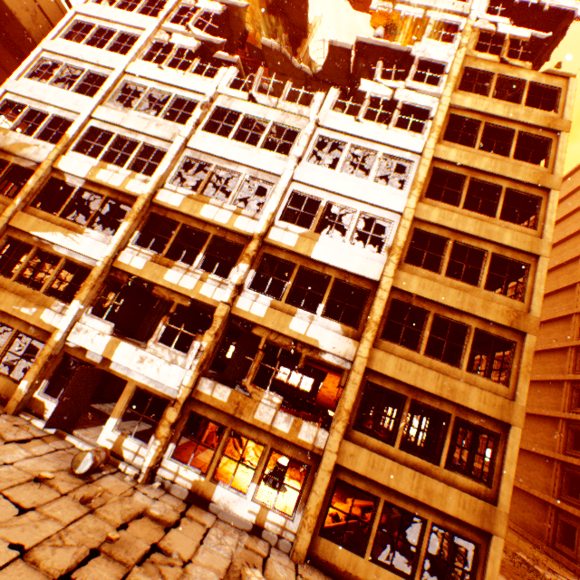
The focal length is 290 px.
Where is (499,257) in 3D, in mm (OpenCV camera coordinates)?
(7732, -1186, 10688)

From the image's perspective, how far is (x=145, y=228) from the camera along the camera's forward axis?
1169 cm

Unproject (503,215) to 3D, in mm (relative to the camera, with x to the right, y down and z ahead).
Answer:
(10044, -3519, 13648)

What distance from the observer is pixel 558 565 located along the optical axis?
18.0 m

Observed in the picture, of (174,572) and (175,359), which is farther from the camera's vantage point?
(175,359)

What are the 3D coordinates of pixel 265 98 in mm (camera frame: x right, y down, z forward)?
(-1101, -8783, 13289)

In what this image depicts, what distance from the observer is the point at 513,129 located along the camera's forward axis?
40.4ft

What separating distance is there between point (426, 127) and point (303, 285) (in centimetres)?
892

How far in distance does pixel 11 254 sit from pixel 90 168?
30.8 ft

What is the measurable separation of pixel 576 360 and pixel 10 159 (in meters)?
39.1

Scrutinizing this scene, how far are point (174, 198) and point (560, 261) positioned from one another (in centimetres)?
3608

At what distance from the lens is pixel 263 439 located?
359 inches

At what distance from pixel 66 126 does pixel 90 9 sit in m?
6.49

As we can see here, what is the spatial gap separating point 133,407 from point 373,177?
15.3 m

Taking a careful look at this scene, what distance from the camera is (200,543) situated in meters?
7.08

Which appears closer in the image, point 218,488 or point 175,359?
point 218,488

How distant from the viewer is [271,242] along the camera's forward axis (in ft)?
36.2

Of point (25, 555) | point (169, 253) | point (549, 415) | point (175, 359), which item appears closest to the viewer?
point (25, 555)

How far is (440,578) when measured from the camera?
9.38 metres

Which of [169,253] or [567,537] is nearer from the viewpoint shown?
[169,253]

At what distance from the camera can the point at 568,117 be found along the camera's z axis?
40.2 ft

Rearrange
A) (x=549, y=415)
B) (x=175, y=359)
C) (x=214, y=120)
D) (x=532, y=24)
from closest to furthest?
(x=175, y=359) < (x=214, y=120) < (x=532, y=24) < (x=549, y=415)

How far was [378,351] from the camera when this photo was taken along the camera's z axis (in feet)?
31.7
